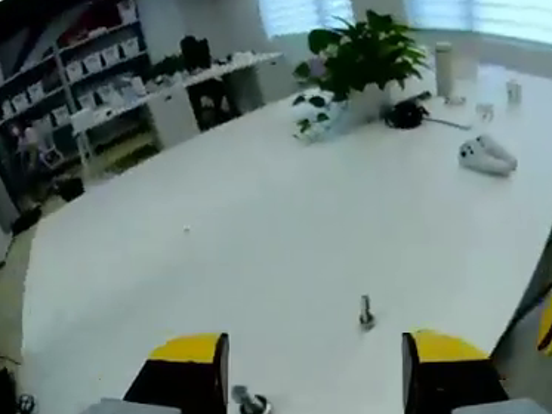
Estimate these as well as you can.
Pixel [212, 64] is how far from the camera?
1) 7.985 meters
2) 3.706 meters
2)
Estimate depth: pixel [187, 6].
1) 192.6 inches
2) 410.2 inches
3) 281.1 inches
1)
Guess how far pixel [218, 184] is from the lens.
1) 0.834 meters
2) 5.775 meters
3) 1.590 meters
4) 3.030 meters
1)
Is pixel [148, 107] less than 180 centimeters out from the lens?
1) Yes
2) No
2)
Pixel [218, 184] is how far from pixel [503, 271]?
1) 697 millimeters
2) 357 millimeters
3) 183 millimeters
1)
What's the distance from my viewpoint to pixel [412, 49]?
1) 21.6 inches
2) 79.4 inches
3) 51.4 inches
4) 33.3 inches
4)
